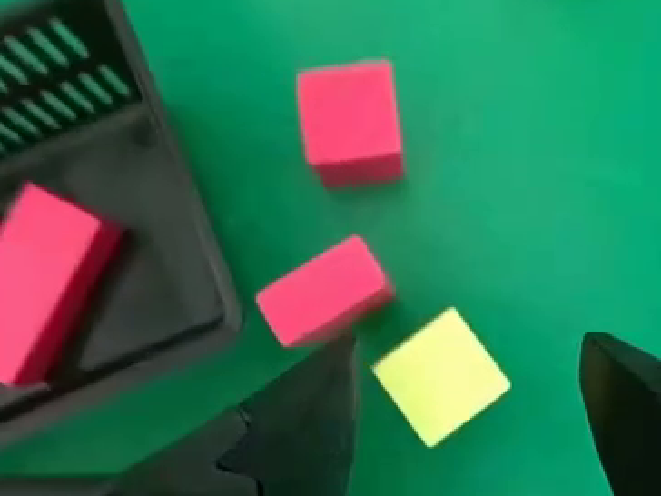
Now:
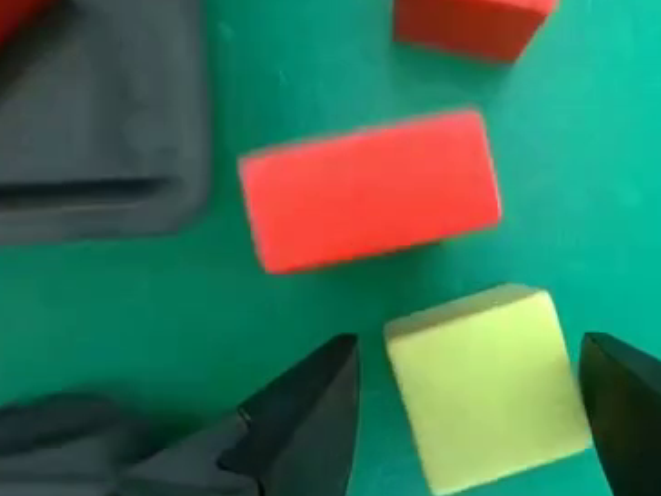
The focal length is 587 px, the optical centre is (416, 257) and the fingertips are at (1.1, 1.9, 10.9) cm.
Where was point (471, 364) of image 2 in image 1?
[424, 363]
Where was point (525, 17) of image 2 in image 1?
[391, 156]
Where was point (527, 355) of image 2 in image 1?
[455, 346]
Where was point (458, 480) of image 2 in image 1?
[439, 432]
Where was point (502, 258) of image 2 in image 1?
[433, 296]
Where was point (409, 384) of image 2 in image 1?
[389, 387]
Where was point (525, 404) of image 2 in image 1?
[464, 374]
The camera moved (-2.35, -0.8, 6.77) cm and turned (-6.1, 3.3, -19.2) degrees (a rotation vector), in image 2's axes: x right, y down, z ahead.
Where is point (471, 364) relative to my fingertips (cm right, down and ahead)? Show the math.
Same point in image 1: (424, 363)
Lens distortion: small
With the camera's turn undone = (424, 363) rotated by (6.1, -3.3, 19.2) degrees = (366, 292)
Shift in x = 366 - 471 = -105 px
Pixels from centre = 366 - 416 = -50 px
Depth = (focal length * move right - pixels from centre * move ahead) / shift = (587 * (-2.35) - (-50) * 6.77) / (-105) = (-1379.45 - (-338.5)) / (-105) = -1040.95 / (-105) = 9.9 cm
Right of the camera = (x - centre x) * depth / focal length = (471 - 416) * 9.9 / 587 = 0.9 cm
Down from the camera = (y - centre y) * depth / focal length = (364 - 257) * 9.9 / 587 = 1.8 cm
From the fingertips = (right, down, depth) - fingertips = (0.9, 1.8, 9.9) - (1.1, 1.9, 10.9) = (-0.2, -0.1, -1.0) cm
Would the fingertips close on that exact spot? yes
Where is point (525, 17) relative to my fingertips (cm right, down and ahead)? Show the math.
Same point in image 1: (391, 156)
Lens distortion: small
With the camera's turn undone = (391, 156) rotated by (6.1, -3.3, 19.2) degrees = (403, 83)
Shift in x = 403 - 525 = -122 px
Pixels from centre = 403 - 416 = -13 px
Depth = (focal length * move right - pixels from centre * move ahead) / shift = (587 * (-2.35) - (-13) * 6.77) / (-122) = (-1379.45 - (-88.01)) / (-122) = -1291.44 / (-122) = 10.6 cm
Right of the camera = (x - centre x) * depth / focal length = (525 - 416) * 10.6 / 587 = 2.0 cm
Down from the camera = (y - centre y) * depth / focal length = (17 - 257) * 10.6 / 587 = -4.3 cm
From the fingertips = (right, down, depth) - fingertips = (2.0, -4.3, 10.6) - (1.1, 1.9, 10.9) = (0.9, -6.2, -0.3) cm
Would the fingertips close on that exact spot? no
